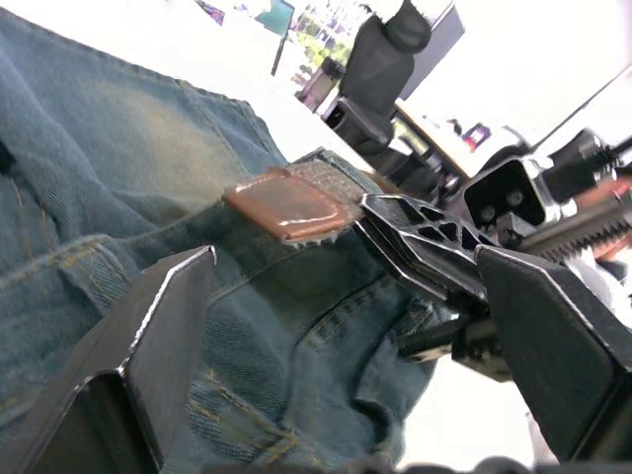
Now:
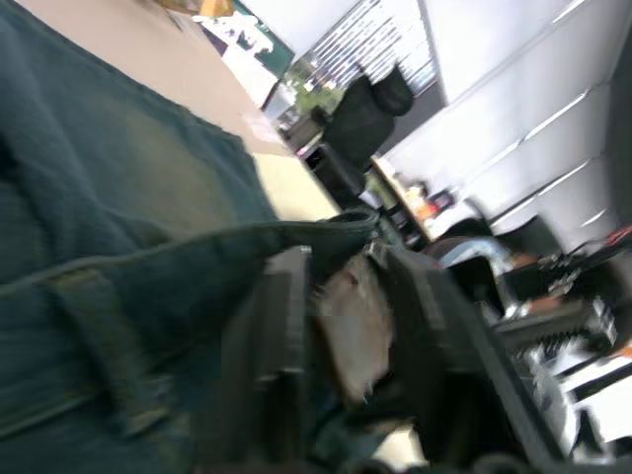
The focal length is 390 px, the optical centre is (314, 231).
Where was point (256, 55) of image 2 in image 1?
[256, 17]
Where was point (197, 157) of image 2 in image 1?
[204, 128]
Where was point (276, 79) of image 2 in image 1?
[281, 38]
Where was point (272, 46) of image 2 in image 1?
[270, 5]
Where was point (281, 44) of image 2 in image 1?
[280, 1]
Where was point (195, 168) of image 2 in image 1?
[203, 139]
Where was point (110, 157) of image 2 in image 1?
[111, 140]
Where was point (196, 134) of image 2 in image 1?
[199, 105]
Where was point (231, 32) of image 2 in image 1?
out of view
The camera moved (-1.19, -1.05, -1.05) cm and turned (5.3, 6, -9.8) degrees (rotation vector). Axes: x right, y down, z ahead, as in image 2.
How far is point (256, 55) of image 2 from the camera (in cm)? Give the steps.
In image 1: (256, 17)
Lens distortion: small
Without the rotation = (256, 17) rotated by (-5.3, -6, 9.8) degrees = (251, 49)
Shift in y = 49 − 55 = -6 px, too small to triangulate
Depth ≈ 89.0 cm
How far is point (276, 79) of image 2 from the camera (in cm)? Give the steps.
In image 1: (281, 38)
Lens distortion: small
Without the rotation = (281, 38) rotated by (-5.3, -6, 9.8) degrees = (271, 73)
Shift in y = 73 − 79 = -6 px, too small to triangulate
Depth ≈ 99.8 cm
